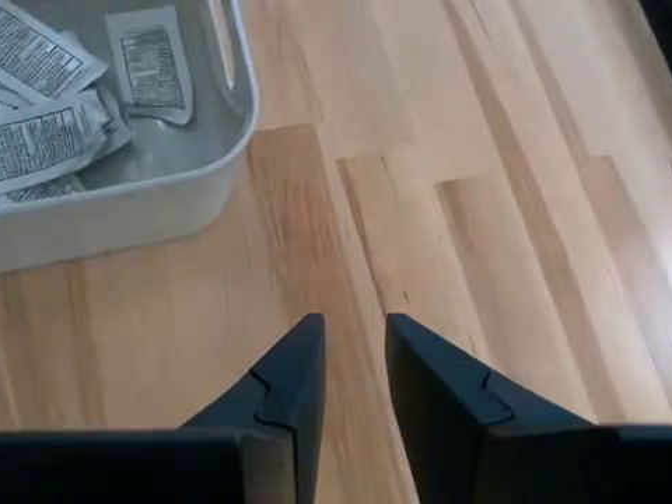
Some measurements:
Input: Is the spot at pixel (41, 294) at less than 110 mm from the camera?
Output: no
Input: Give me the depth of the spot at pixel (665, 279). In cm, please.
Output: 25.6
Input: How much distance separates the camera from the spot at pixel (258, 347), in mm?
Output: 197
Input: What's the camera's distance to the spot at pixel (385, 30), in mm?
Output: 252
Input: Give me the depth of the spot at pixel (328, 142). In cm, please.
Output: 22.8
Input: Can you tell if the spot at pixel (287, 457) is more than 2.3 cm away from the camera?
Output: yes
